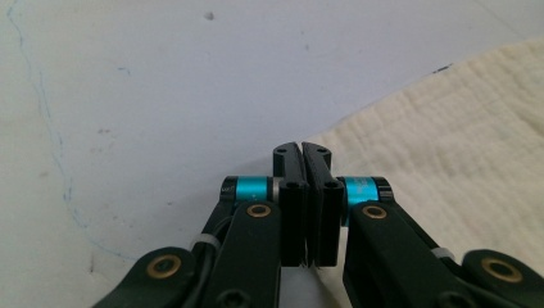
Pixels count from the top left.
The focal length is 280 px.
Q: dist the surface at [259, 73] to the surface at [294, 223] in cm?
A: 9.3
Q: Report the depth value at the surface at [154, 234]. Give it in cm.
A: 10.3
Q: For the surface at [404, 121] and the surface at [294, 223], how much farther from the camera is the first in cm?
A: 6.5
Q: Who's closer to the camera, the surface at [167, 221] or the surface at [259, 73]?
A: surface at [167, 221]
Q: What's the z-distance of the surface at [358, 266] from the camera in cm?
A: 7.1
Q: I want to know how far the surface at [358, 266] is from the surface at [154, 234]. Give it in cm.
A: 7.3
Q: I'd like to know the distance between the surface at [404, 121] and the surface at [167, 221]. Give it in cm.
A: 12.3
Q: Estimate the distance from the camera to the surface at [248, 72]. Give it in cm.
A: 14.6
